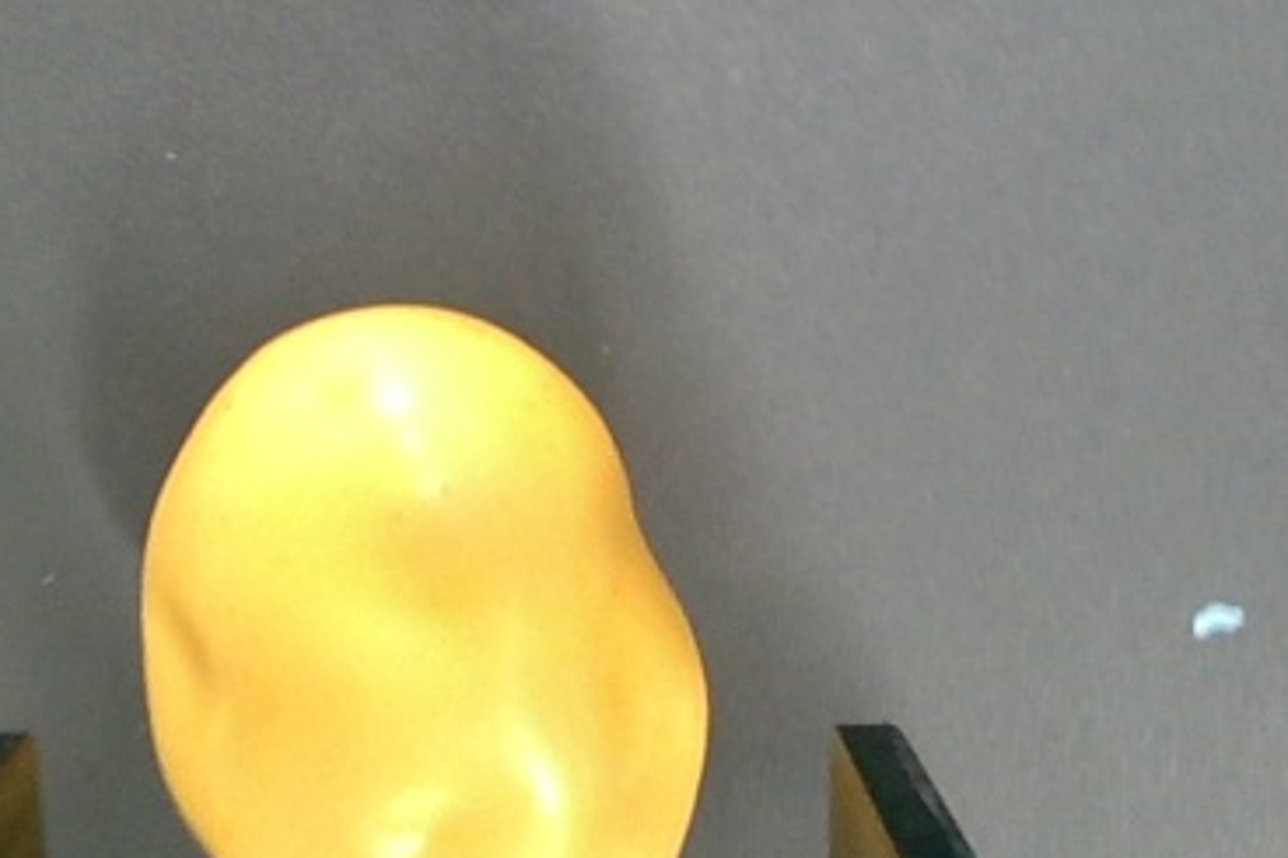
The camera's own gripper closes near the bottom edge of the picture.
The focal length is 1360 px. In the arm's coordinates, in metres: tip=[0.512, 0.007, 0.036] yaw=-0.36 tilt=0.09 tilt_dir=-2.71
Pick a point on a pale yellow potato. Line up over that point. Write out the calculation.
Pale yellow potato: pixel (425, 656)
Where the gripper would land: (440, 818)
Error right in the picture ≈ 0.000 m
Error up in the picture ≈ 0.025 m
Picture right, in the arm's axes = (cos(yaw), sin(yaw)) = (cos(-0.36), sin(-0.36)) = (0.936, -0.352)
Picture up, in the arm's axes = (-sin(yaw), cos(yaw)) = (0.352, 0.936)
Move = error right * picture right + error up * picture up = 0.000 * (0.936, -0.352) + 0.025 * (0.352, 0.936) = (0.009, 0.023) m
Goal = tip + move = (0.512, 0.007) + (0.009, 0.023) = (0.521, 0.030) m
Length of the move = sqrt(0.009^2 + 0.023^2) = 0.025 m
Lined up already (within 0.02 m)? 0.025 >= 0.02, so no
